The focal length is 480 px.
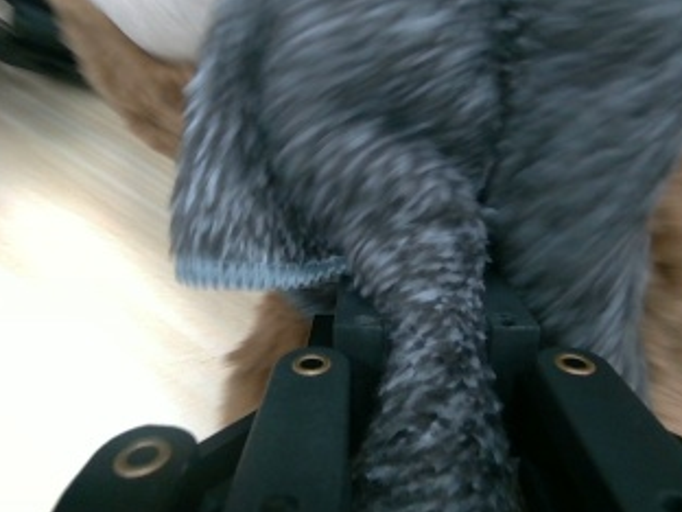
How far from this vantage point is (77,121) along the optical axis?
0.207 metres

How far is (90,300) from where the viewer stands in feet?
0.584

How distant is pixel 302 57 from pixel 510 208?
0.046m

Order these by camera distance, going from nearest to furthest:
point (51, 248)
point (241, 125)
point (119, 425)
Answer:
point (241, 125) → point (119, 425) → point (51, 248)

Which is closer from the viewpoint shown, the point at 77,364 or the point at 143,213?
the point at 77,364

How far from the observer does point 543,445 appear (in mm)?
65

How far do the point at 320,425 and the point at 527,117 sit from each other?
0.203ft

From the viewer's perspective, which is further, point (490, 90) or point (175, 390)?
point (175, 390)

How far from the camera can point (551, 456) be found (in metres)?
0.062

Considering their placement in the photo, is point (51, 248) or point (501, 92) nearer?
point (501, 92)

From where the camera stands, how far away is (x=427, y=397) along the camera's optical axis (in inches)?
2.74

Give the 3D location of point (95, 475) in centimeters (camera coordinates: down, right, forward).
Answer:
(2.5, -2.8, 5.6)

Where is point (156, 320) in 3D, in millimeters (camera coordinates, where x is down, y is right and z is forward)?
(23, -66, 176)

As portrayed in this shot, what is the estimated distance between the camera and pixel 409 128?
84 millimetres

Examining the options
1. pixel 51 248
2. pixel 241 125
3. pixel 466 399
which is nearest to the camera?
pixel 466 399

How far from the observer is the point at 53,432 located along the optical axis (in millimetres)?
162

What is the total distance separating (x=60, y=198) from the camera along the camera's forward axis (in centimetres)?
19.4

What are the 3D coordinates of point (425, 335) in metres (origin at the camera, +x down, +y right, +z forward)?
(0.013, 0.013, 0.074)

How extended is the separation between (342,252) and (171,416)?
0.351 feet

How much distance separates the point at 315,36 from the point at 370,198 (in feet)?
0.096

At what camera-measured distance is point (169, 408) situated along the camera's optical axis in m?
0.165

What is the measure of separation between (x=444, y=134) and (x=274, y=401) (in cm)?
5.3

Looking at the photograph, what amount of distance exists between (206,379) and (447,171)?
0.122m
